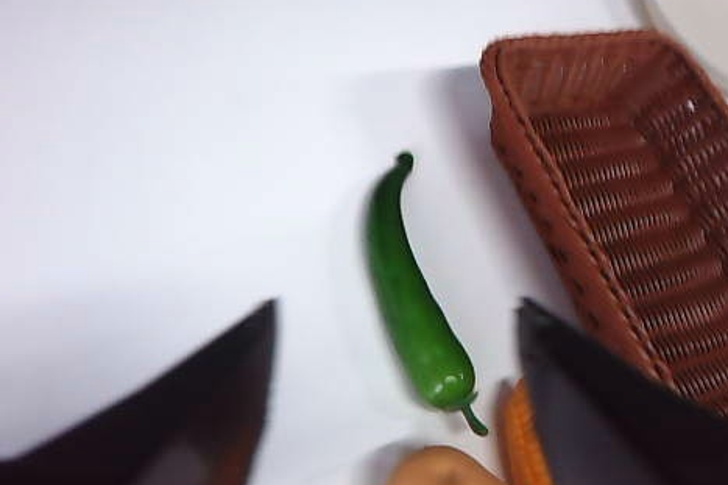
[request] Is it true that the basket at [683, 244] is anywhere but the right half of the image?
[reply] no
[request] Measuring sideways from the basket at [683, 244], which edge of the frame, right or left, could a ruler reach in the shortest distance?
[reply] right
